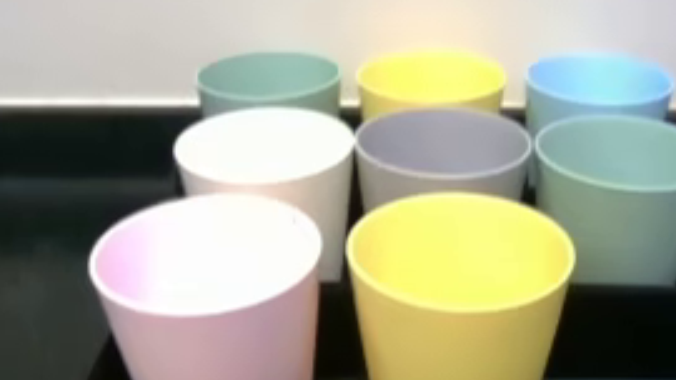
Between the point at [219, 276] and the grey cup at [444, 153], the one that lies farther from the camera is the grey cup at [444, 153].
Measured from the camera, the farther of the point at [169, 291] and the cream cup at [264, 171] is the cream cup at [264, 171].
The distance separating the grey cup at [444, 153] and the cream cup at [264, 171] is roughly 8cm.
